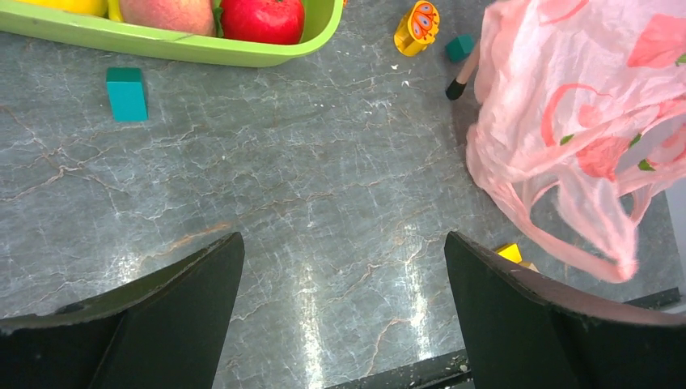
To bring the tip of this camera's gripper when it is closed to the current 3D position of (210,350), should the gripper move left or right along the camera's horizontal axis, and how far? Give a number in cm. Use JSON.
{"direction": "left", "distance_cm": 4.3}

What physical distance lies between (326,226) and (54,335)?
31.5 centimetres

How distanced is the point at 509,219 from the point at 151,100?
0.444m

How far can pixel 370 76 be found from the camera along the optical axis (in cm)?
42.0

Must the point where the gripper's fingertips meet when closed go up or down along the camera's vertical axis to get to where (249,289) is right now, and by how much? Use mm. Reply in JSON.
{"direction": "down", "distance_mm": 69}

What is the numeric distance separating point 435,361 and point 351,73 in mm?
350

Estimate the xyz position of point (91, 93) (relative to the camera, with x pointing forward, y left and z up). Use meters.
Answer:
(0.295, 0.219, 0.087)

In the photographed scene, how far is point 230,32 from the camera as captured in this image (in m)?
0.300

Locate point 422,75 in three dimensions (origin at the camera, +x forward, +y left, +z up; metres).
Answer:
(0.455, -0.096, 0.156)

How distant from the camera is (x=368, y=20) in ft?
1.416

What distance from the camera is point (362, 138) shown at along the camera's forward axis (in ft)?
1.321

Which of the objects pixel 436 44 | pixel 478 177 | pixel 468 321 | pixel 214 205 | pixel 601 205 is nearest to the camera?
pixel 468 321

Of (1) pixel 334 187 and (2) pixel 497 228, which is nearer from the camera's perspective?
(1) pixel 334 187

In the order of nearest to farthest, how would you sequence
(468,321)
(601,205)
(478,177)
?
1. (468,321)
2. (601,205)
3. (478,177)

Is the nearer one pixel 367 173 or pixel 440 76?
pixel 367 173

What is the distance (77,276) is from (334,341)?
230 mm

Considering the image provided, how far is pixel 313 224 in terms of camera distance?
0.361m

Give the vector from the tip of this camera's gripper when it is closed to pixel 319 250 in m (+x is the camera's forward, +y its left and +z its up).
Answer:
(0.211, 0.029, -0.037)

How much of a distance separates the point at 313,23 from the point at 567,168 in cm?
30.5

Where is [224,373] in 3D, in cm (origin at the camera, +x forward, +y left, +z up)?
(30.7, 11.0, -15.6)

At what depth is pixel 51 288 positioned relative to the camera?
0.870 ft

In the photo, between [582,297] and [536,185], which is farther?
[536,185]

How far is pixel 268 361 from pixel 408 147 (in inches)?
10.97

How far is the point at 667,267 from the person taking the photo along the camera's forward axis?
2.096ft

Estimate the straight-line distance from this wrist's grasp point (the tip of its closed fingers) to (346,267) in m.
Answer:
0.228

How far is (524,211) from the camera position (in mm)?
447

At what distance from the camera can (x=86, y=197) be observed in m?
0.283
